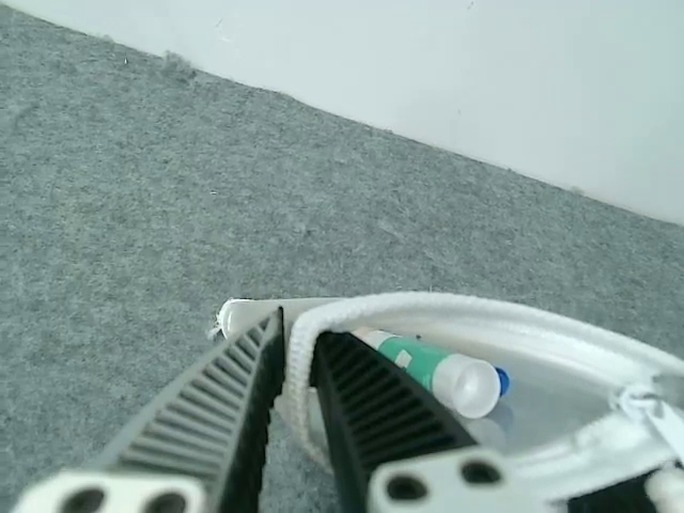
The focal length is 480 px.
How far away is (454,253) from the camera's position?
35.0 centimetres

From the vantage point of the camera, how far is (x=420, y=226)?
35.9cm

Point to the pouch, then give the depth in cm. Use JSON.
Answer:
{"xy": [534, 322], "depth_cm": 15.2}

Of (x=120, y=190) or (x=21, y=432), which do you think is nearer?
(x=21, y=432)

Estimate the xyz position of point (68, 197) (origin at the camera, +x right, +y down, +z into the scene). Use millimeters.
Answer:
(-176, -40, 314)

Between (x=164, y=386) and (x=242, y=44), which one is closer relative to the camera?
(x=164, y=386)

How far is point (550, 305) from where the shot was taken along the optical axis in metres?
0.340

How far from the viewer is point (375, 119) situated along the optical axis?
0.415m

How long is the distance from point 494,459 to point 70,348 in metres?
0.249

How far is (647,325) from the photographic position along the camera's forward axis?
0.347 m

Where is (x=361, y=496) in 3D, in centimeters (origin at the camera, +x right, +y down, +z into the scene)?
(0.3, 3.8, 7.8)

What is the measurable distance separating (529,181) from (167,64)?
323 mm

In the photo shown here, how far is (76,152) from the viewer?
1.102ft

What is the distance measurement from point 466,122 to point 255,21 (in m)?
0.188

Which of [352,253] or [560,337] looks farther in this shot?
[352,253]

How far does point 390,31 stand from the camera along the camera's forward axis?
367 millimetres

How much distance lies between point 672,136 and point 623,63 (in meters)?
0.079

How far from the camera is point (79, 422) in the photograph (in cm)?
24.1
